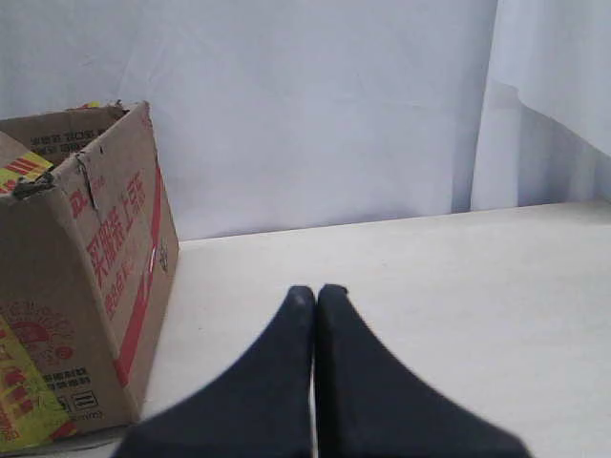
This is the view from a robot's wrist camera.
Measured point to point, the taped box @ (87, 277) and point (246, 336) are 20 cm apart.
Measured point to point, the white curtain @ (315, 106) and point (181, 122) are 18 cm apart.
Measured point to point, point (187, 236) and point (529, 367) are 47 cm apart.
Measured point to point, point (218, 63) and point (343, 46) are 16 cm apart.
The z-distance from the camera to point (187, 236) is 69 cm.
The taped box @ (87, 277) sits 30 cm from the camera.
